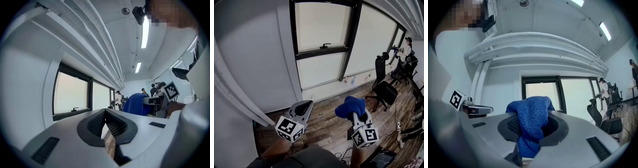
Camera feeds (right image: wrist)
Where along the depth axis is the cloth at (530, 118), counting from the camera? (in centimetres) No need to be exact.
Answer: Maybe 7cm.
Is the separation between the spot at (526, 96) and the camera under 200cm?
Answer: Yes
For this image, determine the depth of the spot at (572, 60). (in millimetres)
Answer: 952mm, roughly.
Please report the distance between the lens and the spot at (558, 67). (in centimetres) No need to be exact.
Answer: Approximately 99cm.
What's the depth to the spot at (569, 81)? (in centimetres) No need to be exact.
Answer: Looks like 131cm.
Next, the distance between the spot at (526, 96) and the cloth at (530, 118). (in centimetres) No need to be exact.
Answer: About 108cm, straight-line.
